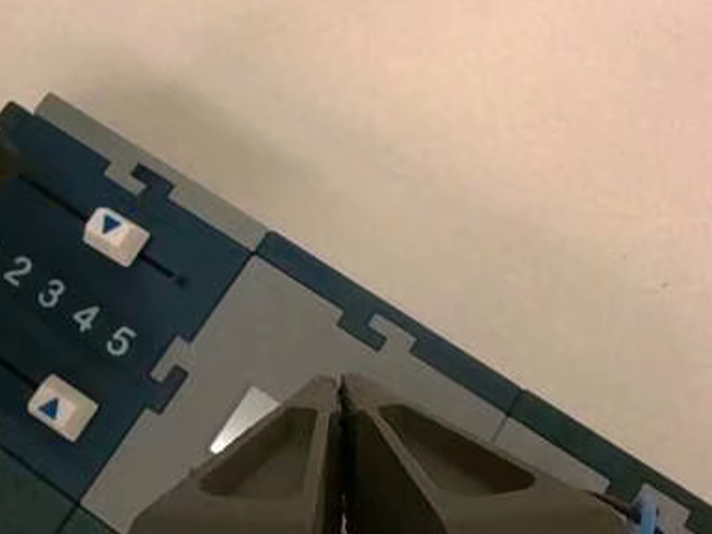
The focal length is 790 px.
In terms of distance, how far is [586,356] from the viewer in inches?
13.66

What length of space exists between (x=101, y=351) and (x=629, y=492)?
0.569 feet

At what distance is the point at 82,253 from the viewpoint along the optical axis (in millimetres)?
264

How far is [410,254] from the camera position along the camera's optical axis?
35.6 cm

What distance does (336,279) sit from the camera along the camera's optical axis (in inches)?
10.45

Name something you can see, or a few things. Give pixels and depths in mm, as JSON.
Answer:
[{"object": "twin white slider", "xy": [63, 408], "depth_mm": 236}, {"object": "top slider", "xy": [114, 232], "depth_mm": 255}]

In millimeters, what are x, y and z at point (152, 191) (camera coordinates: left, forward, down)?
(71, 271, -26)

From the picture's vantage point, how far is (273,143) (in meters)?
0.369

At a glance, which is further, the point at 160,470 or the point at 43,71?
the point at 43,71

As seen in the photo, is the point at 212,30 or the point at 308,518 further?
the point at 212,30

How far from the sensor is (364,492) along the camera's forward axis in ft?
0.385

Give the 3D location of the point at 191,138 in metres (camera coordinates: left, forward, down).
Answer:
(0.078, 0.369, -0.061)

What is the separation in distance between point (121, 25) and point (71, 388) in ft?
0.698

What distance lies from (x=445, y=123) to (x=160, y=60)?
14.2 cm

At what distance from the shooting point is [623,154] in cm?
37.3

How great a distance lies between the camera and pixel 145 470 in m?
0.246

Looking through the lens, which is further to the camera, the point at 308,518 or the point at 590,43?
the point at 590,43

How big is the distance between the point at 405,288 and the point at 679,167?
0.454ft
